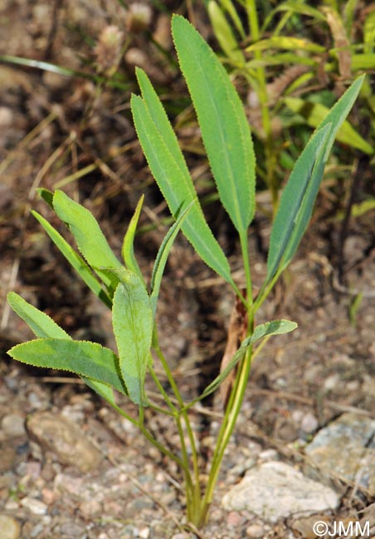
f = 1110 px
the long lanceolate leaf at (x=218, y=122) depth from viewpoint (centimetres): 48.4
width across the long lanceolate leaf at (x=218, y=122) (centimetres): 2.0
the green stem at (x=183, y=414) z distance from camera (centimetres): 48.9
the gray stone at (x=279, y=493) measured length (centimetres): 5.4
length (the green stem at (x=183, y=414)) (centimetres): 8.7
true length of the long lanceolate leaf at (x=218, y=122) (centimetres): 9.5
